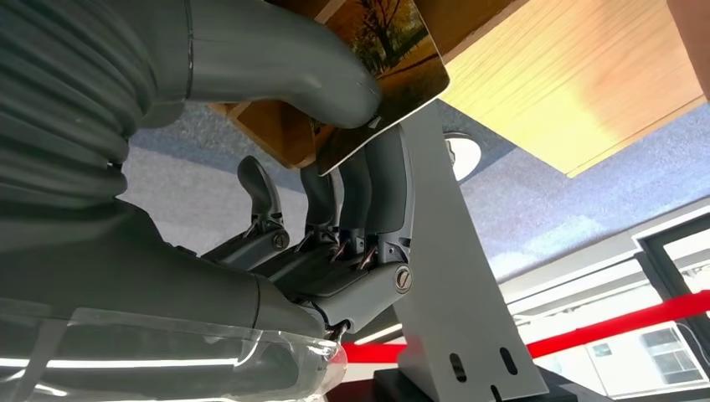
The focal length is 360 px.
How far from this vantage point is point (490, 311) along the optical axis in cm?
52.5

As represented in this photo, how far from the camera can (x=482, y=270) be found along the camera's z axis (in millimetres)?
569

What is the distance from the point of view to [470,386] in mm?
460

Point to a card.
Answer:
[393, 47]

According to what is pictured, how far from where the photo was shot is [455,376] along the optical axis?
1.519 ft

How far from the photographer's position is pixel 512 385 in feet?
1.541

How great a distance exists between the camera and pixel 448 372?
1.523 feet

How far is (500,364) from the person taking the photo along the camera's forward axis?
1.582ft
